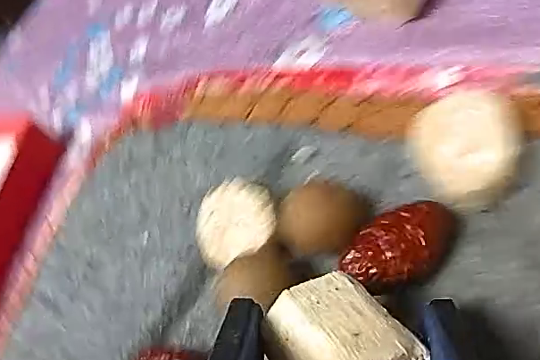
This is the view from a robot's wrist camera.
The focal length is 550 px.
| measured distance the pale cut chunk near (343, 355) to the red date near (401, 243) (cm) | 3.6 |
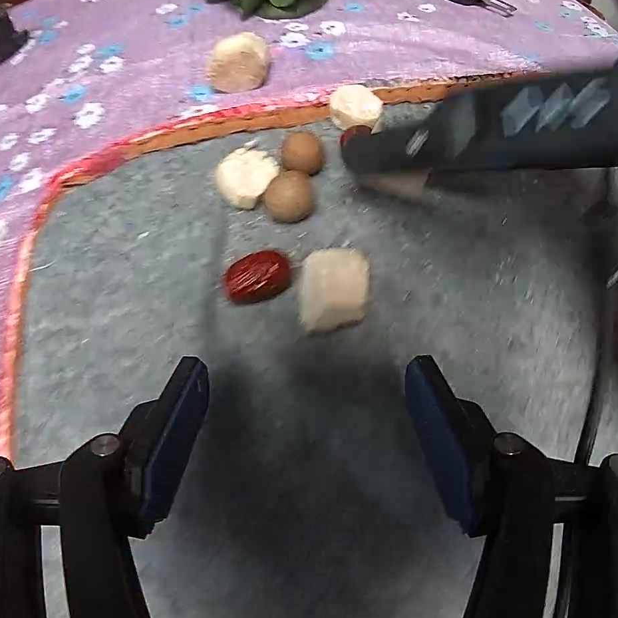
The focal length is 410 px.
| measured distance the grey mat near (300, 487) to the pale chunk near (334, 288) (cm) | 7.0 |
